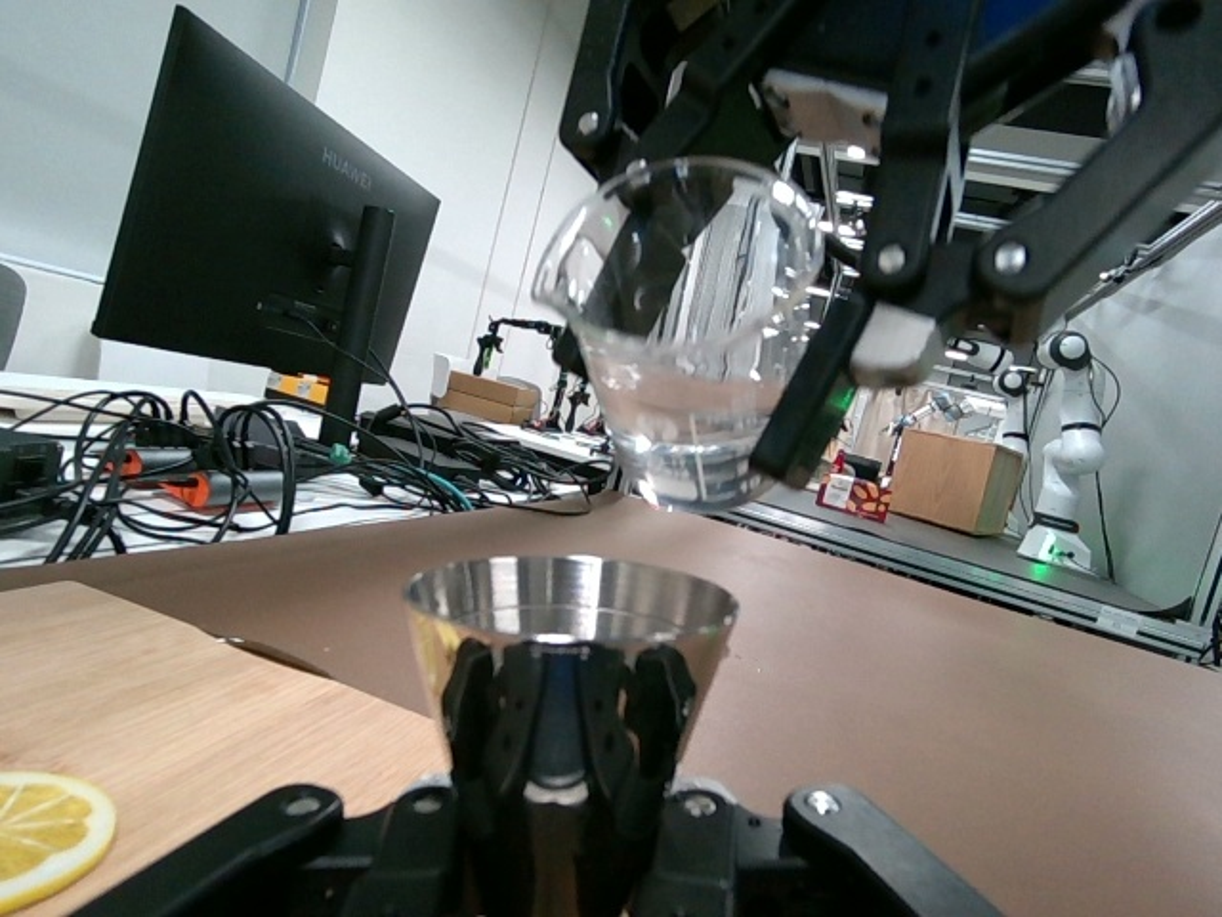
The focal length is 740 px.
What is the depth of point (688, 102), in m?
0.18
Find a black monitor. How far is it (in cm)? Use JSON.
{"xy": [273, 237], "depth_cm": 85.3}
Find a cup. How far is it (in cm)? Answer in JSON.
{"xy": [680, 272], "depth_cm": 16.6}
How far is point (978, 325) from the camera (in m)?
0.15
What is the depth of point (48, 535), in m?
0.46
